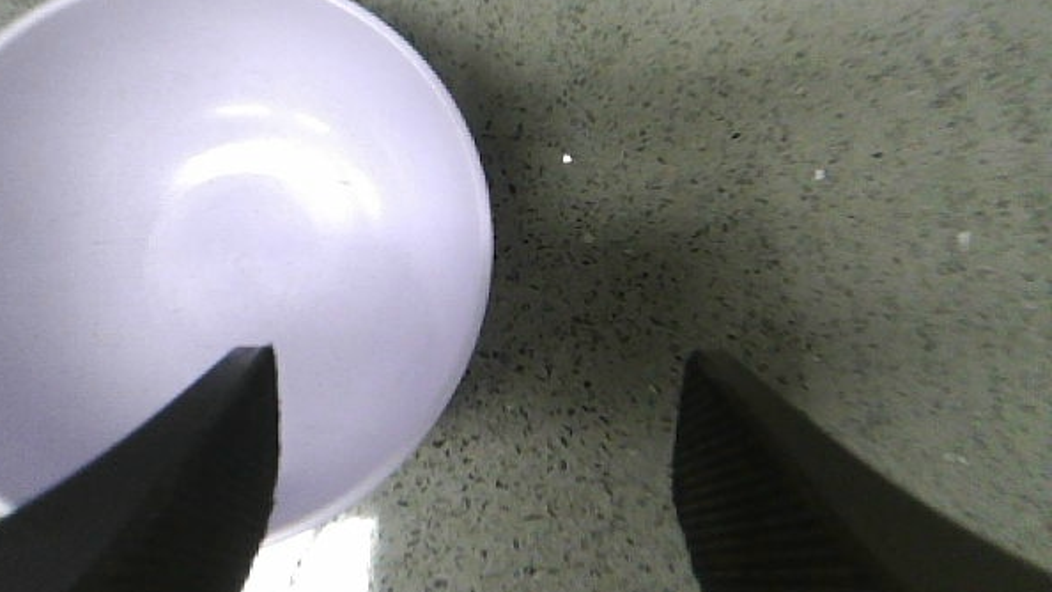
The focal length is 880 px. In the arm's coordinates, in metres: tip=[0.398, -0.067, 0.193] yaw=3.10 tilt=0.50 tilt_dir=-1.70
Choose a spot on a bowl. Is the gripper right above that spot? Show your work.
Bowl: at (195, 160)
Spot straight below the gripper: (463, 375)
Gap right in the image ≈ -0.073 m
Gap up in the image ≈ 0.055 m
Image right, in the arm's axes = (cos(yaw), sin(yaw)) = (cos(3.10), sin(3.10)) = (-0.999, 0.042)
Image up, in the arm's axes = (-sin(yaw), cos(yaw)) = (-0.042, -0.999)
Move = gap right × image right + gap up × image up = -0.073 × (-0.999, 0.042) + 0.055 × (-0.042, -0.999) = (0.071, -0.058) m
Target = tip + move = (0.398, -0.067) + (0.071, -0.058) = (0.469, -0.125) m
Distance to move = √(0.071² + (-0.058)²) = 0.092 m
Lined up (within 0.02 m)? 0.092 ≥ 0.02, so no
